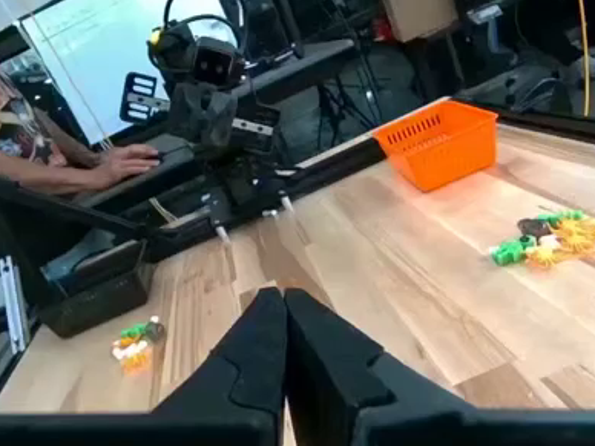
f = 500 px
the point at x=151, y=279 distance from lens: 26.9 inches
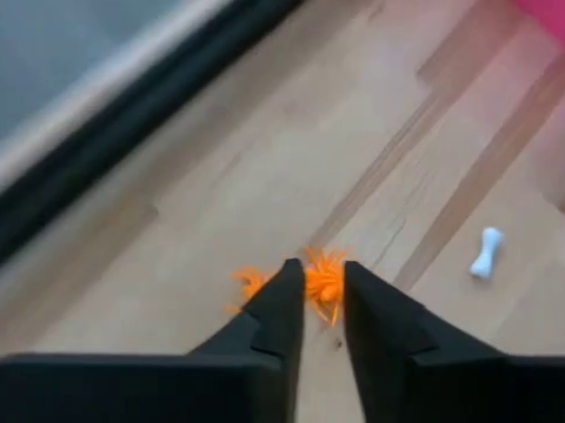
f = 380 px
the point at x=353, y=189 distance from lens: 7.4 inches
